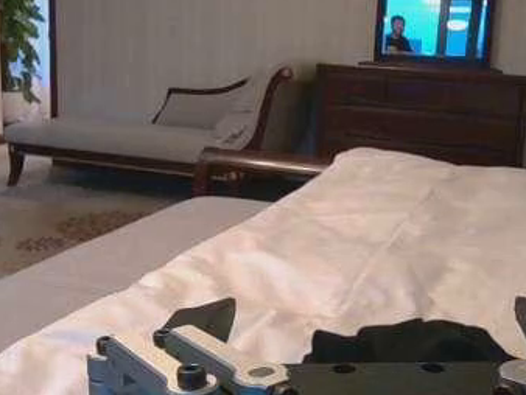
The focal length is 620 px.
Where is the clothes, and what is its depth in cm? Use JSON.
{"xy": [402, 339], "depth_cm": 48.0}
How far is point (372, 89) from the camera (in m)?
3.26
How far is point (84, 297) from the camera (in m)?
1.11
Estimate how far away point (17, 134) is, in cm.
360.0
